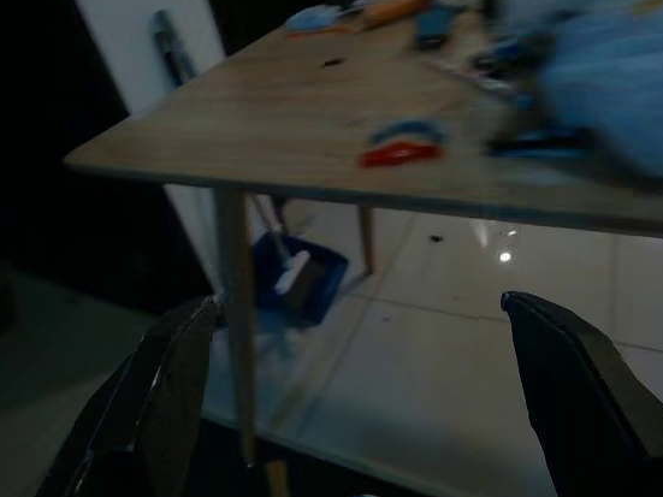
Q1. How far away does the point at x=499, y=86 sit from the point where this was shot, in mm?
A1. 448 mm.

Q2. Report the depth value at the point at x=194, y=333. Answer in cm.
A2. 9.2 cm.

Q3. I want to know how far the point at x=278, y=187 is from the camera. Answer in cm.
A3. 39.6 cm.

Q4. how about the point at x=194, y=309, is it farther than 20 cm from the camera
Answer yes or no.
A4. No.

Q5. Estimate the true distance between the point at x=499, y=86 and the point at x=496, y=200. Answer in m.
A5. 0.189 m.

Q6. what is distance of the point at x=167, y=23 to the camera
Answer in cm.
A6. 96.5 cm.

